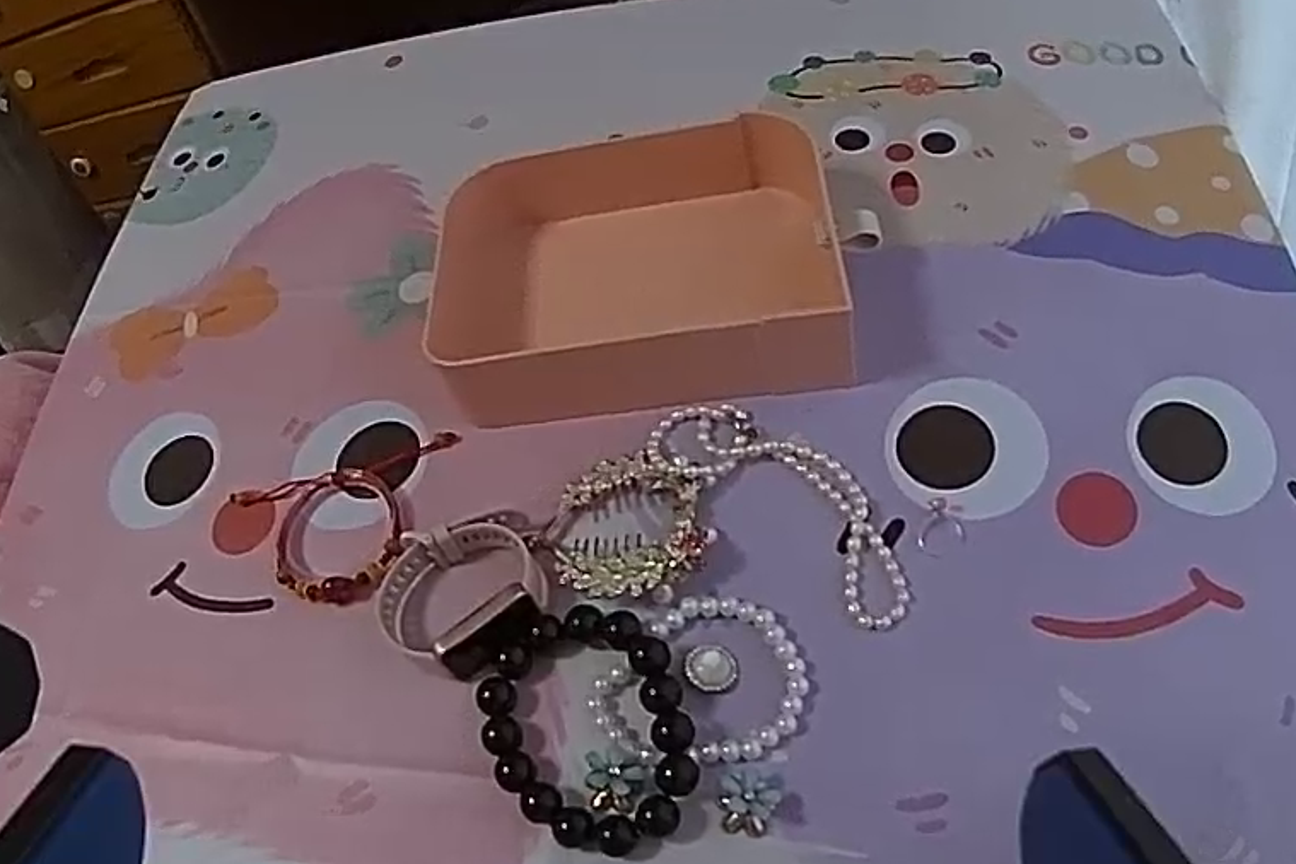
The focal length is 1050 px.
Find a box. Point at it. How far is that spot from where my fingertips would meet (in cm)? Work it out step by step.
Where the fingertips would meet: at (591, 737), depth ≈ 12.9 cm
Box: at (630, 272), depth ≈ 49.4 cm
Forward = object depth - fingertip depth = 49.4 - 12.9 = 36.5 cm
Right of the fingertips ≈ 2.2 cm
Down from the fingertips ≈ -12.2 cm
Total distance = √(forward² + right² + down²) = √(36.5² + 2.2² + (-12.2)²) = 38.5 cm
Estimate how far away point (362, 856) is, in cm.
36.5
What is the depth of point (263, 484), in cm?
47.8
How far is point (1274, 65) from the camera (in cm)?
39.0
